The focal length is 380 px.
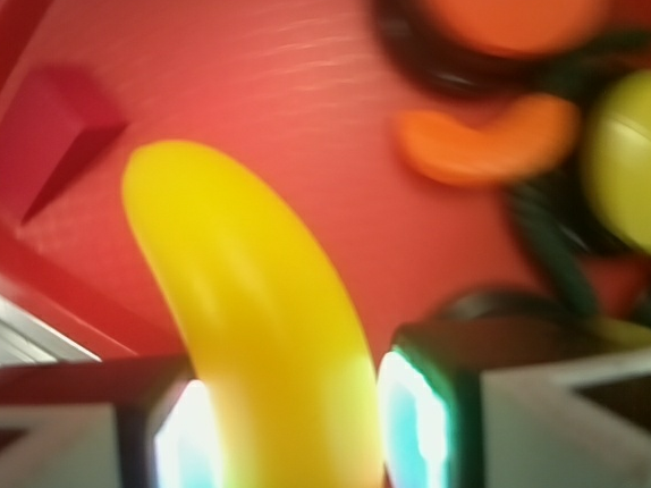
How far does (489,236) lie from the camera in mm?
168

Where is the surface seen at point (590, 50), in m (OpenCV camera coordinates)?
(0.110, -0.080, 0.150)

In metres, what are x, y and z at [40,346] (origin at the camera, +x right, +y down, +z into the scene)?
(-0.123, 0.044, 0.146)

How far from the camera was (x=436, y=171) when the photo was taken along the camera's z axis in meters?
0.146

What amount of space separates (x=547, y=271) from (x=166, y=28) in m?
0.189

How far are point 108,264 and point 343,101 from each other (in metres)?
0.117

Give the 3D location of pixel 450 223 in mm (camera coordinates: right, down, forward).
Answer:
(54, -9, 164)

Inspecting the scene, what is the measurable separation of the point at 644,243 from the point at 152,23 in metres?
0.208

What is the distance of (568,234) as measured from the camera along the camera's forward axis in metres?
0.161

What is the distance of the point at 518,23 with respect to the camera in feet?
0.403

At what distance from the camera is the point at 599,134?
13.5 cm

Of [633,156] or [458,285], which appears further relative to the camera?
[458,285]

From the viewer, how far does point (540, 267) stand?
17.2 cm

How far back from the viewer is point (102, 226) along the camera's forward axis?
14.4 centimetres

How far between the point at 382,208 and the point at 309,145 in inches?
1.58

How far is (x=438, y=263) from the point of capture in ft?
0.548

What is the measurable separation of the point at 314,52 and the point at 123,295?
0.126 metres

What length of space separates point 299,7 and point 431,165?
7.9cm

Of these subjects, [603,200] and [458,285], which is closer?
[603,200]

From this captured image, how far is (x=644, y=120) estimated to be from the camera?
0.432ft
